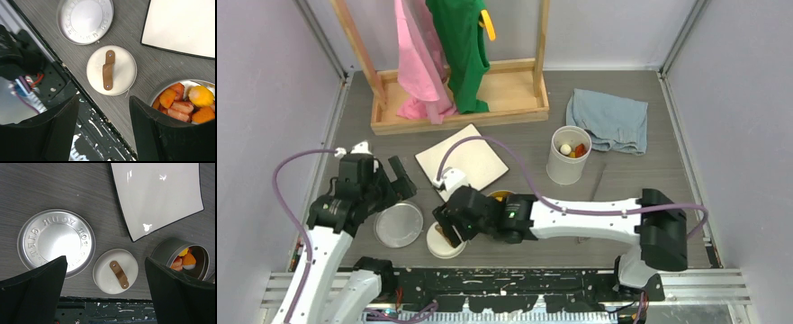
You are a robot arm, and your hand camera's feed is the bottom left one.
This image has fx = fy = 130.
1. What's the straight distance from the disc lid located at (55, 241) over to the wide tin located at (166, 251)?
Estimated: 9.8in.
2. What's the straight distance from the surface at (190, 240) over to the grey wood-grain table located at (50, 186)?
Estimated: 15.0in.
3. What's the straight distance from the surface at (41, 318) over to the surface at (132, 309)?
Estimated: 13.1in.
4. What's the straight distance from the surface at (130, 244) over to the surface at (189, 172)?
Estimated: 8.3in.
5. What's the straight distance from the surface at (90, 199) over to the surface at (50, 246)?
Estimated: 4.6in.
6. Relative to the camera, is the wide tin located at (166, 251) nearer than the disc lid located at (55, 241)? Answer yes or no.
No.
